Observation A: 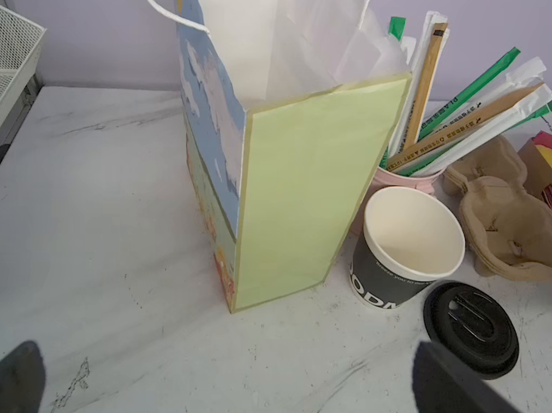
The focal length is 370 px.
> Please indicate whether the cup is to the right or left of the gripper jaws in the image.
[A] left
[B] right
[B] right
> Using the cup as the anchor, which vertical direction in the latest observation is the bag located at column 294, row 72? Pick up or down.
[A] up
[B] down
[A] up
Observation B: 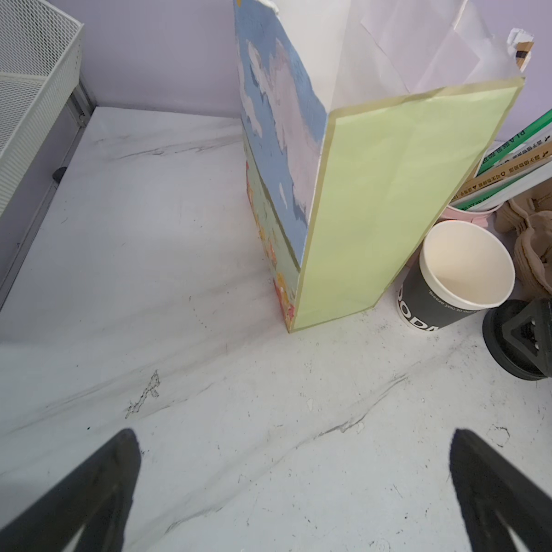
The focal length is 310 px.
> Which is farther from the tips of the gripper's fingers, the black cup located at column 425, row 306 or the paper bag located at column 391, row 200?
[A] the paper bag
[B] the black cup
[B] the black cup
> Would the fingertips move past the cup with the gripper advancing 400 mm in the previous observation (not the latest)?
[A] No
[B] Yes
[B] Yes
